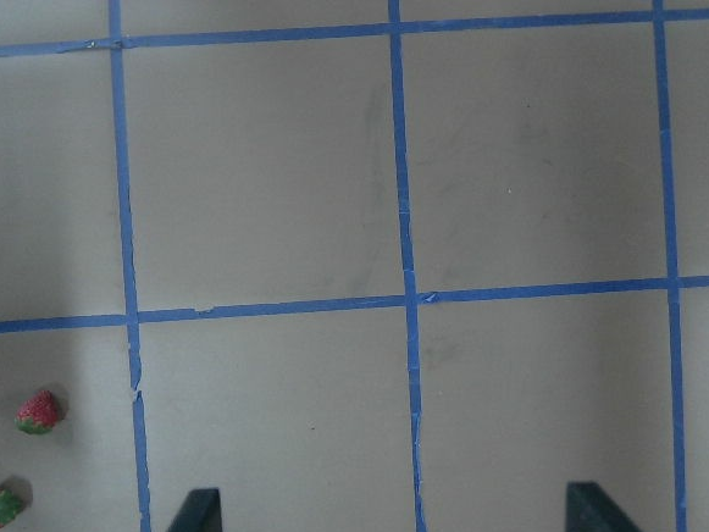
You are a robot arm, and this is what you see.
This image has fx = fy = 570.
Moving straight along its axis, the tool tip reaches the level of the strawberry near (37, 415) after 0.30 m.
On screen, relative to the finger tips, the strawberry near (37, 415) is higher.
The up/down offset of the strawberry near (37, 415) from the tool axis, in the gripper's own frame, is 0.07 m down.
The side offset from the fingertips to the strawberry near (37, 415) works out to 0.27 m to the left.
